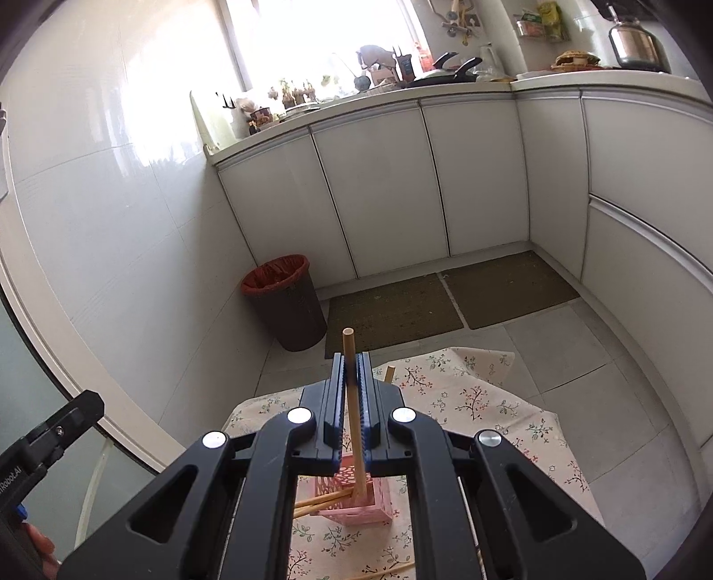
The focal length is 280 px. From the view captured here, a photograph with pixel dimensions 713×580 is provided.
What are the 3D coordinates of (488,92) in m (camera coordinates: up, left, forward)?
(0.752, -0.507, 0.717)

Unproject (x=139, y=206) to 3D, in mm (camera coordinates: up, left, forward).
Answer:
(226, 541, 521)

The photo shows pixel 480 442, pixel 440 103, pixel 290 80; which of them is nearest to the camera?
pixel 480 442

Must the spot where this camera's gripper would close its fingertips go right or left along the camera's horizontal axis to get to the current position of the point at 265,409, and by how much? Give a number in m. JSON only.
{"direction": "left", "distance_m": 0.166}

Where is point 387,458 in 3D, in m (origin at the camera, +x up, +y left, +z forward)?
(-0.044, -0.010, 0.064)

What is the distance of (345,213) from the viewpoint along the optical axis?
1.010 meters

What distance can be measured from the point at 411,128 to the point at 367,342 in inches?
30.70

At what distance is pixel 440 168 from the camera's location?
2.966 feet

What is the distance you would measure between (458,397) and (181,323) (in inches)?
26.43

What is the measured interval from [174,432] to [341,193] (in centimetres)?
92.8

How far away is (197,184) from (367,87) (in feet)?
3.462

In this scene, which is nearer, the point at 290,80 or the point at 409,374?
the point at 409,374

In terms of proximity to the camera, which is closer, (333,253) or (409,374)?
(409,374)

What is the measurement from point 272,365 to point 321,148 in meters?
0.818

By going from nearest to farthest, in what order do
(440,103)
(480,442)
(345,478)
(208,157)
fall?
(480,442)
(345,478)
(440,103)
(208,157)

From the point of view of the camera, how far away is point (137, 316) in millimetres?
482

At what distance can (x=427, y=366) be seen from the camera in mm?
452

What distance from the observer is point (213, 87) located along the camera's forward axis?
2.913 ft

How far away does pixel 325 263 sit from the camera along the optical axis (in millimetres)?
1132

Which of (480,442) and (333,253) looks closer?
(480,442)

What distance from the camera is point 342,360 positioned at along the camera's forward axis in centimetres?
11.7

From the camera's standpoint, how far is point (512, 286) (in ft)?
3.136

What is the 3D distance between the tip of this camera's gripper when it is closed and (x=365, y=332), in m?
0.883

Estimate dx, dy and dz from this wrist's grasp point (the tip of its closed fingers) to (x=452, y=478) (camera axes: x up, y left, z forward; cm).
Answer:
(-0.8, -2.3, -7.7)

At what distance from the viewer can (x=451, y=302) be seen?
0.998 m

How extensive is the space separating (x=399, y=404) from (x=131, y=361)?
0.607m

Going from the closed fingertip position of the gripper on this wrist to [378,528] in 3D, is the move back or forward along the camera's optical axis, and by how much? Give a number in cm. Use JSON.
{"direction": "forward", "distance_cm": 13.2}
